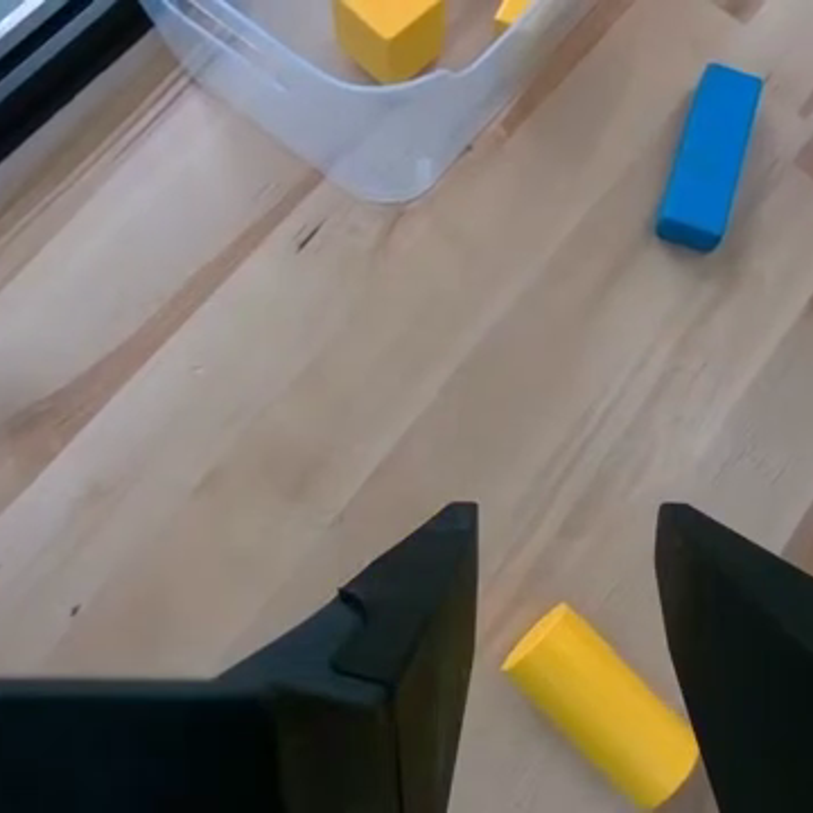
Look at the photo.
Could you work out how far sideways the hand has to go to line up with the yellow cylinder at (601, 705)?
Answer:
1.7 centimeters right
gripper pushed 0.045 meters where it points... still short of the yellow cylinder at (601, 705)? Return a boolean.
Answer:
true
